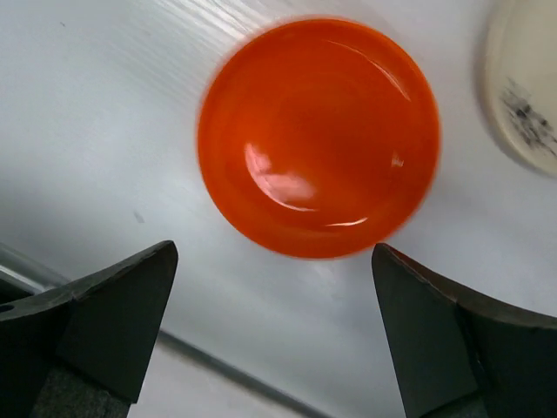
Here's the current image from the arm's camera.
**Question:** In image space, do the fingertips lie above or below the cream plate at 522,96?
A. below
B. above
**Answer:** A

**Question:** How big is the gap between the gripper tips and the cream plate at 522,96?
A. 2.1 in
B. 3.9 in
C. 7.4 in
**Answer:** C

